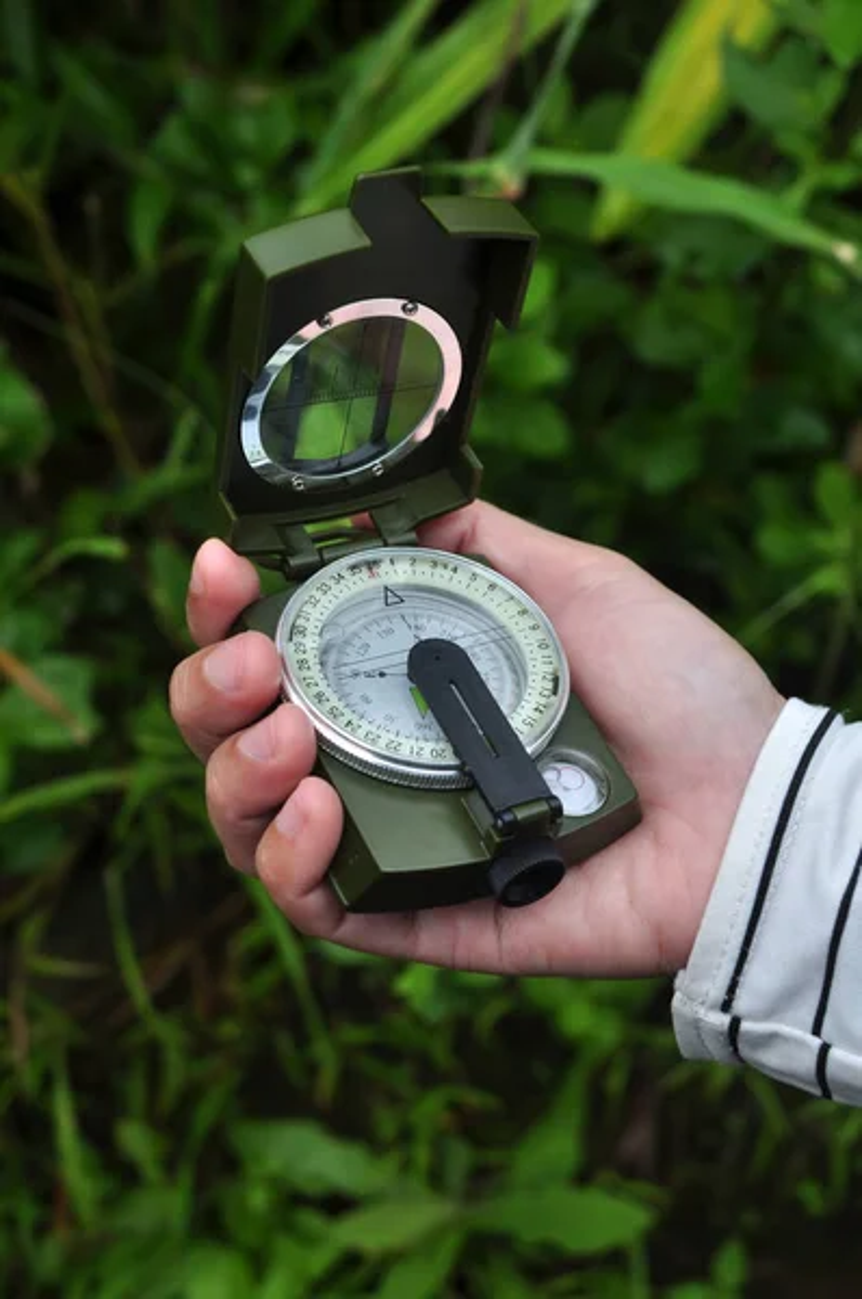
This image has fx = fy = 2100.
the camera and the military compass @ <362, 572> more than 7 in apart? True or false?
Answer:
true
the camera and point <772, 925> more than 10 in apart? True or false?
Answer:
true
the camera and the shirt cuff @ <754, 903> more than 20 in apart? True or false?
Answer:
false
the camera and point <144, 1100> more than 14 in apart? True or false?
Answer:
true
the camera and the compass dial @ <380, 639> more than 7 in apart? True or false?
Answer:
true
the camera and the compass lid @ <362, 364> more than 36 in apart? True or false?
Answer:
false
